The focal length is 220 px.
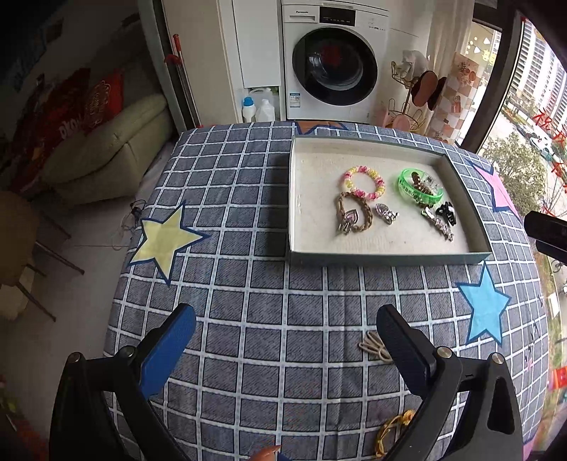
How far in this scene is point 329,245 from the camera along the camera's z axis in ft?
0.851

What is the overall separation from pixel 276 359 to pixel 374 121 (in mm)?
1531

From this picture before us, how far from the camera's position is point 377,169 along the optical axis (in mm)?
324

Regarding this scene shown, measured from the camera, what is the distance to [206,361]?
19.9 cm

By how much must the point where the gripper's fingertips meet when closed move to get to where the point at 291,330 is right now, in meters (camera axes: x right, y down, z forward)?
(0.007, 0.057, 0.085)

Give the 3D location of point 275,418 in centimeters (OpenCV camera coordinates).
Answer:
(-1.1, 17.6, 16.7)

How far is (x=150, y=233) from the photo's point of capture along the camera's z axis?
280 mm

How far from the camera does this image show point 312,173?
0.321 meters

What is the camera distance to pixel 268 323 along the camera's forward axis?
21.9 cm

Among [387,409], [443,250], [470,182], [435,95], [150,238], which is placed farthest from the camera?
[435,95]

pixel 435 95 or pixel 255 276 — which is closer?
pixel 255 276

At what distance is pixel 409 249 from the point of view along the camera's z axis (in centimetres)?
25.1

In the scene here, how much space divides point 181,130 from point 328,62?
36.95 inches

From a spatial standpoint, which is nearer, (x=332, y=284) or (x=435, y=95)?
(x=332, y=284)

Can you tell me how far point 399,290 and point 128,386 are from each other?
0.857ft

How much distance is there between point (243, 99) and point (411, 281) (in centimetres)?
137.5

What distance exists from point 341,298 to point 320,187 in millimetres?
159

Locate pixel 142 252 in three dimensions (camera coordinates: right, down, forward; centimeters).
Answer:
(-20.4, 1.5, 26.6)

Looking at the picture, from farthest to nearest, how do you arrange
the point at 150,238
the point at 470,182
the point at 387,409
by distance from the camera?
the point at 470,182 → the point at 150,238 → the point at 387,409

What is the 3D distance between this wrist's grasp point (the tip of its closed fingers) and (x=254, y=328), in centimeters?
10.7

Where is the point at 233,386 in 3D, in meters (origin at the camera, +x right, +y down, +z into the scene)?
(-0.054, 0.148, 0.185)

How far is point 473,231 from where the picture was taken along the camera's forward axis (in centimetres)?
24.8

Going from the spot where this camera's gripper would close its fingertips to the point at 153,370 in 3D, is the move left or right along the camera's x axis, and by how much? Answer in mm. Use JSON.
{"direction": "left", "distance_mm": 49}

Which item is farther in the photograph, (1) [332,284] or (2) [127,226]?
(2) [127,226]

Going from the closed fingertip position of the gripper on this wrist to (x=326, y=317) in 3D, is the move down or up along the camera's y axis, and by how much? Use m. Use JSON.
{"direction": "down", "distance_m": 0.044}

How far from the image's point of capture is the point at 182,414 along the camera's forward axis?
165 millimetres

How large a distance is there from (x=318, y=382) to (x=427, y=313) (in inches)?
5.90
